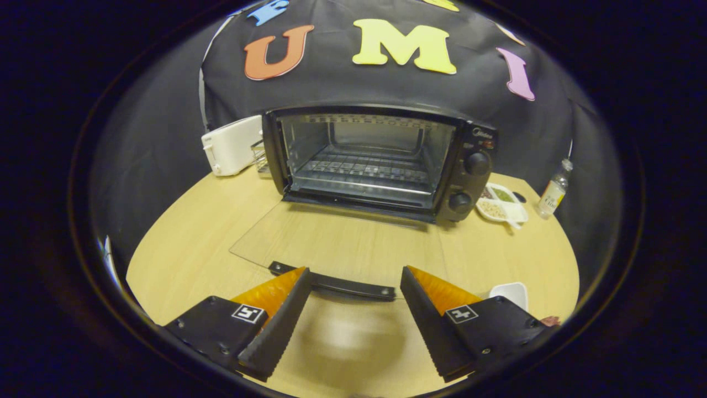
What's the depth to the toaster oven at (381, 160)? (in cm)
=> Depth: 40.2cm.
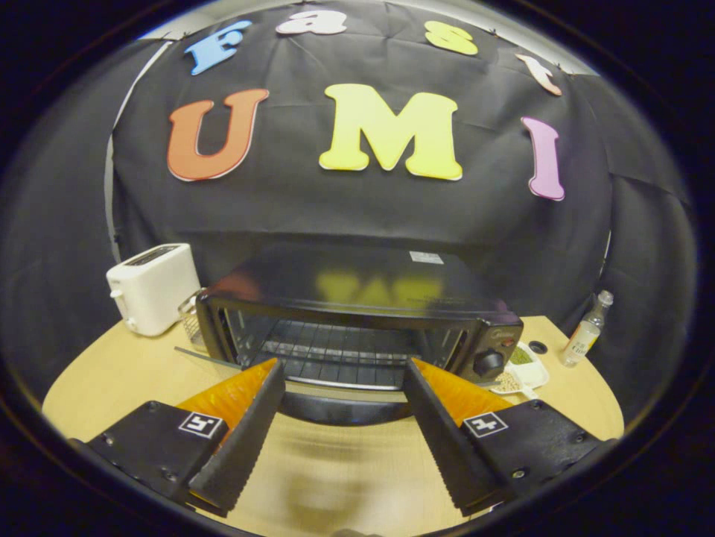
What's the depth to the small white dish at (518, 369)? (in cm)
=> Depth: 33.6cm.
